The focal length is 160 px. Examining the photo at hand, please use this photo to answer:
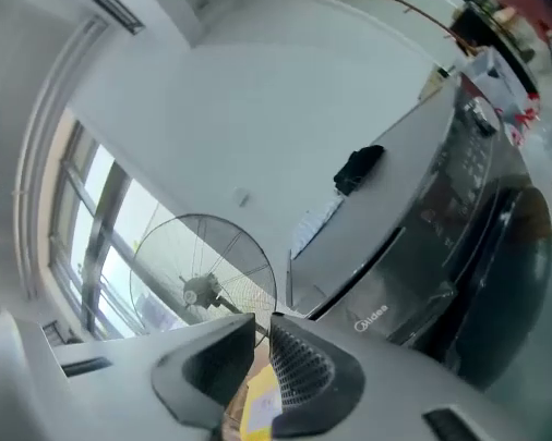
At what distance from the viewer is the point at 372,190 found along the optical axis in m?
0.315

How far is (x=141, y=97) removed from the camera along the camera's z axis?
3.131 ft

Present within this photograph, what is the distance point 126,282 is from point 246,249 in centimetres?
194.0

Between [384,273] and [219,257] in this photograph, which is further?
[219,257]

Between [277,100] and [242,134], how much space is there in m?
0.308

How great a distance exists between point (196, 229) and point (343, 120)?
1033mm

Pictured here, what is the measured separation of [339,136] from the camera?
0.902 m

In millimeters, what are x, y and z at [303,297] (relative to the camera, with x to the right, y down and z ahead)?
(50, 135, 270)

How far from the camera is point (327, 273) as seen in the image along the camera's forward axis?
0.848ft

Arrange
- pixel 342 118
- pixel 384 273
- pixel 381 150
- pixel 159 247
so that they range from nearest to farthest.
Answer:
pixel 384 273 → pixel 381 150 → pixel 159 247 → pixel 342 118

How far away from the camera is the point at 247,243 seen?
0.734 meters

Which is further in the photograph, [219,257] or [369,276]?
[219,257]

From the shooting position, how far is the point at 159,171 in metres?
0.991

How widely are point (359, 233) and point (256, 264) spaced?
55.3 cm

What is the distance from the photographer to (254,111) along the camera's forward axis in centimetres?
92.1

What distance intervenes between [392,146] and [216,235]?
2.417 ft

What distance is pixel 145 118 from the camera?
0.964 m

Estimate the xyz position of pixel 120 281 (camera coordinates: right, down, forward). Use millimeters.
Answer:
(-1941, 749, 1490)

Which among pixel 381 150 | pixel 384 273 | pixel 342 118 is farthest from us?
pixel 342 118

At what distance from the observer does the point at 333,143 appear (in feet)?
2.978

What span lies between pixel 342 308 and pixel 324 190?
2.681 feet

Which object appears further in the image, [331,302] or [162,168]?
[162,168]

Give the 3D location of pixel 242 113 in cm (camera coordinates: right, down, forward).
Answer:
(-19.9, -67.2, 92.6)
